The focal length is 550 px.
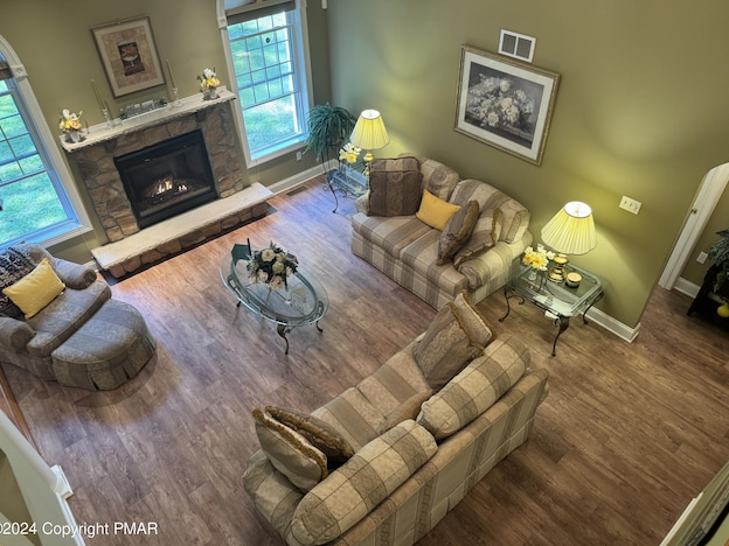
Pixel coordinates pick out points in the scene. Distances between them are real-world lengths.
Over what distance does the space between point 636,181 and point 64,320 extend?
4.98 meters

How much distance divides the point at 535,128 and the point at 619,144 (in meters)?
0.77

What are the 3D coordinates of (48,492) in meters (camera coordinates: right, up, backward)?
(-1.97, -1.37, -3.39)

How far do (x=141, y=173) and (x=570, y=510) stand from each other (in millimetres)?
5245

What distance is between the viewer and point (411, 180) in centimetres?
571

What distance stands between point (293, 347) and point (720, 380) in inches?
147

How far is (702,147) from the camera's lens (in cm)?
396

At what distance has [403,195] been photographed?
573cm

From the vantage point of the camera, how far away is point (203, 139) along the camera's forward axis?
625 cm

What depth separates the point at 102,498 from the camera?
4.02m

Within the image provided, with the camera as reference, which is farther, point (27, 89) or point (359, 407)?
point (27, 89)

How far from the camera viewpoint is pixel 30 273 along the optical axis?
4814mm

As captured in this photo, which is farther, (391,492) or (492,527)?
(492,527)

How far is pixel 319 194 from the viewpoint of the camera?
7122 mm

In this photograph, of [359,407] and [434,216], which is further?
[434,216]

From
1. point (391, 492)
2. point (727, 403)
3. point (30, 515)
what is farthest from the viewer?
point (727, 403)

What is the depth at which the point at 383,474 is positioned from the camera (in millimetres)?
3107

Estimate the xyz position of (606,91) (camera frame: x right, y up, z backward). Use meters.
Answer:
(1.92, 1.44, -4.34)

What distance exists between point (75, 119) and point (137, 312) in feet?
6.34

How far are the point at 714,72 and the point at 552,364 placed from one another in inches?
101

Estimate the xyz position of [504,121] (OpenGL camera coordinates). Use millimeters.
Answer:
(1321, 1432, -5174)

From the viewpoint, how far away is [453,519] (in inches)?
151

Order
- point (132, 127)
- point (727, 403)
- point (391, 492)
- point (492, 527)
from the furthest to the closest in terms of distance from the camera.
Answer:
point (132, 127), point (727, 403), point (492, 527), point (391, 492)
